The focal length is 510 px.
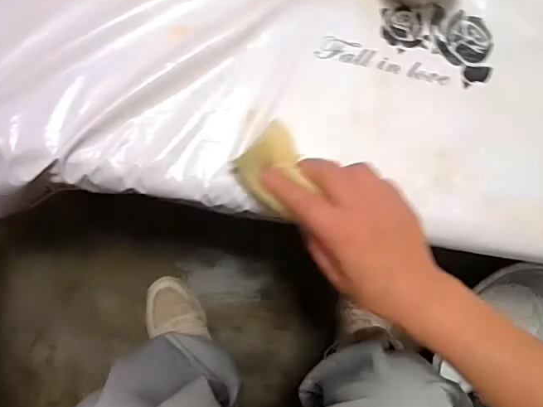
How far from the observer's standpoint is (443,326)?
36.7cm

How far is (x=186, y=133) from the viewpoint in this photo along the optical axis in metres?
0.464

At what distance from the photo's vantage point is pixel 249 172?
1.441 feet

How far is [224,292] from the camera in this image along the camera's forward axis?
35.33 inches

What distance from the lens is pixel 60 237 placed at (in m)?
0.913

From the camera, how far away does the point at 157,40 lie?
46.5 centimetres

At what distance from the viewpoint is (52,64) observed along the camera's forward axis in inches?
17.96

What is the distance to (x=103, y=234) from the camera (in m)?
0.912

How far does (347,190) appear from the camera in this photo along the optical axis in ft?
1.348
